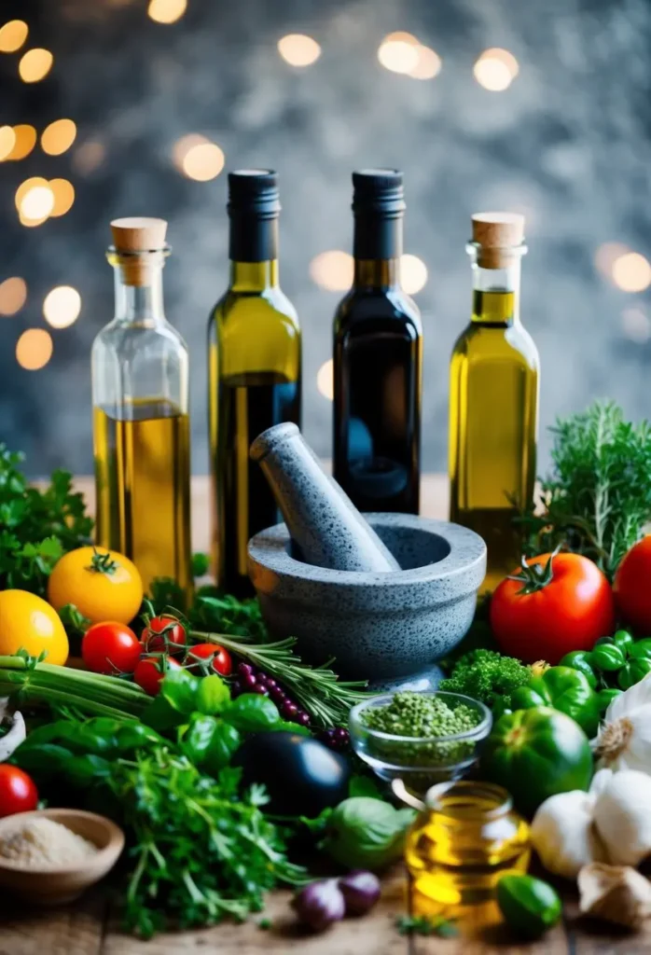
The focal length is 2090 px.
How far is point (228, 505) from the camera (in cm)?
140.3
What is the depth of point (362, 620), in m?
1.224
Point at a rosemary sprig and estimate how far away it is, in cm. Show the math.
Pixel: (297, 676)
Edges: (194, 630), (354, 705)
Apparent size = sqrt((354 - 194)**2 + (705 - 630)**2) = 177 px
Real size ~ 10.4 cm
Depth = focal length * real size / apparent size = 2090 * 10.4 / 177 = 122.8 cm
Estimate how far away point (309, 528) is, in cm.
127.1
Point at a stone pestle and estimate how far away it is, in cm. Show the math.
Pixel: (318, 505)
Edges: (260, 435), (380, 572)
Apparent size = sqrt((380 - 260)**2 + (572 - 435)**2) = 182 px
Real size ~ 11.2 cm
Depth = focal length * real size / apparent size = 2090 * 11.2 / 182 = 128.6 cm
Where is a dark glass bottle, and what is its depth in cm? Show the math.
Pixel: (248, 372)
Edges: (237, 593), (259, 169)
Apparent size = sqrt((259 - 237)**2 + (593 - 169)**2) = 425 px
Real size ~ 28.2 cm
Depth = focal length * real size / apparent size = 2090 * 28.2 / 425 = 138.7 cm
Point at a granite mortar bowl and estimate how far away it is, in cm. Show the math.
Pixel: (374, 600)
Edges: (259, 605), (477, 588)
Apparent size = sqrt((477 - 259)**2 + (605 - 588)**2) = 219 px
Real size ~ 12.9 cm
Depth = focal length * real size / apparent size = 2090 * 12.9 / 219 = 123.1 cm
